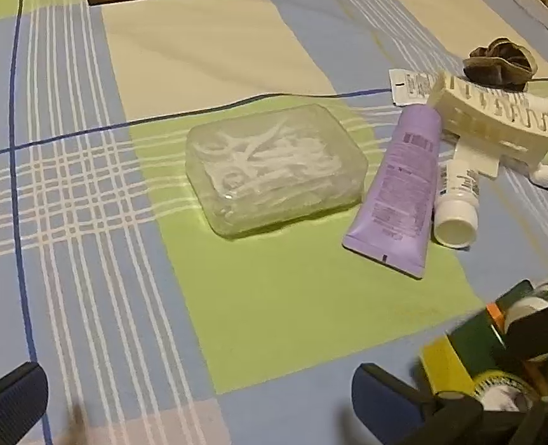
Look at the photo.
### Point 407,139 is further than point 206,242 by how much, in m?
0.036 m

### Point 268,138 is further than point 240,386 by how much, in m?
0.059 m

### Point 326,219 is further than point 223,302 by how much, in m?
0.037 m

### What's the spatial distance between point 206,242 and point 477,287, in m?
0.147 m

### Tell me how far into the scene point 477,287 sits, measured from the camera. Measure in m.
0.240 m

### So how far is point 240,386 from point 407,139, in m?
0.167 m

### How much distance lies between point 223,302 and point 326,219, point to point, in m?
0.073 m

